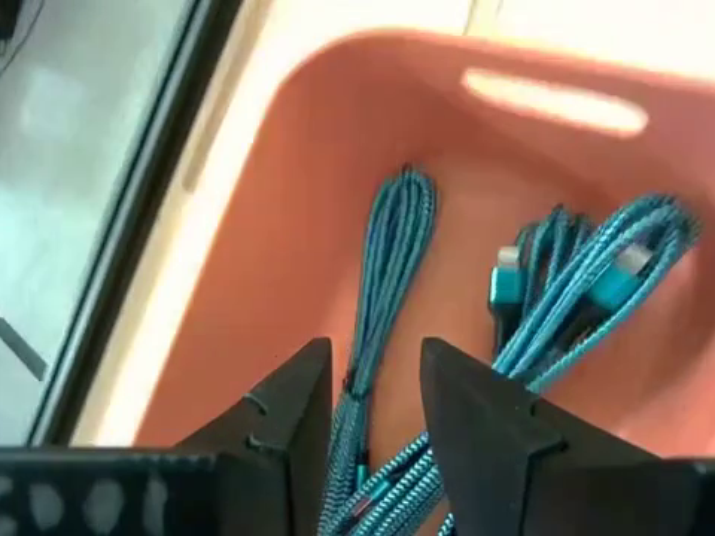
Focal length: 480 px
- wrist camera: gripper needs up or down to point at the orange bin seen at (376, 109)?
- up
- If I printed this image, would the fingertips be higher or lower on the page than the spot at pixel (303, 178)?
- lower
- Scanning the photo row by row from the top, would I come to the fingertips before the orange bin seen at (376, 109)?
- no
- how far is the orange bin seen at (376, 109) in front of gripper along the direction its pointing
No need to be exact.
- 8 centimetres
